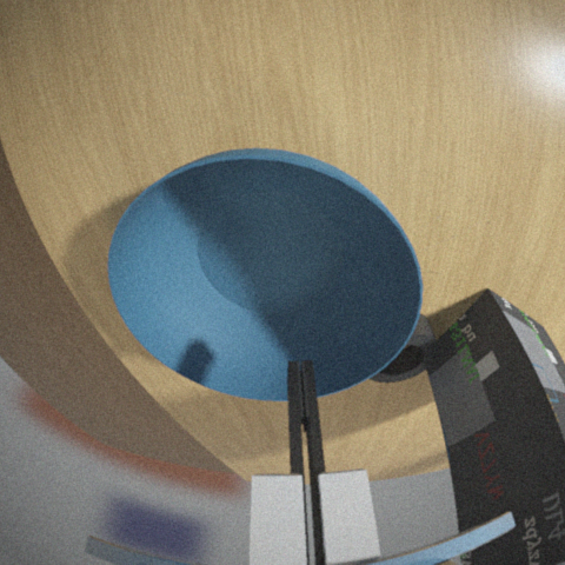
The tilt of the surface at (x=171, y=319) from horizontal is 66°.
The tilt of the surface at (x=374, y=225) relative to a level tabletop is 55°.
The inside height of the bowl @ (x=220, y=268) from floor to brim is 1.7 inches.
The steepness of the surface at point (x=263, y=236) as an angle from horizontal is 0°.
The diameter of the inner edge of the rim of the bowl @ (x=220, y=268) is 4.7 inches.
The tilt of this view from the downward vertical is 39°.
